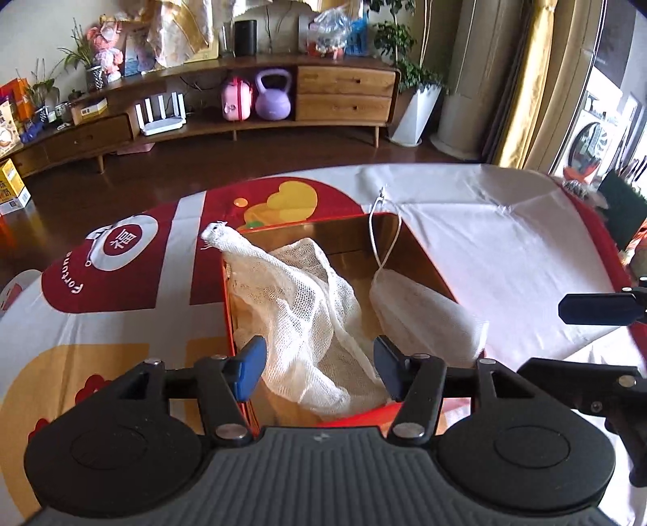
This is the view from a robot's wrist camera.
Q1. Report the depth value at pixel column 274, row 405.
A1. 215 mm

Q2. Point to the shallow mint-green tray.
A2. not visible

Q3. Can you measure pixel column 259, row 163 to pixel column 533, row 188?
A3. 1209 mm

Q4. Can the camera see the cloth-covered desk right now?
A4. yes

